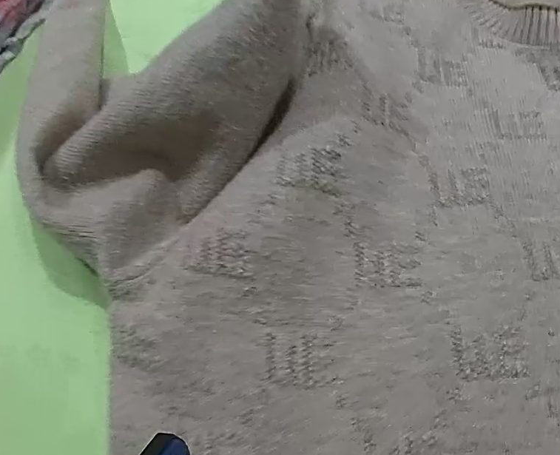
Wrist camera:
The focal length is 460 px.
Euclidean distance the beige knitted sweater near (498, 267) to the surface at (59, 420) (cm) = 19.7
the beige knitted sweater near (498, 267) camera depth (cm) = 15.6
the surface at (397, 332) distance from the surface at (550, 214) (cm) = 8.1
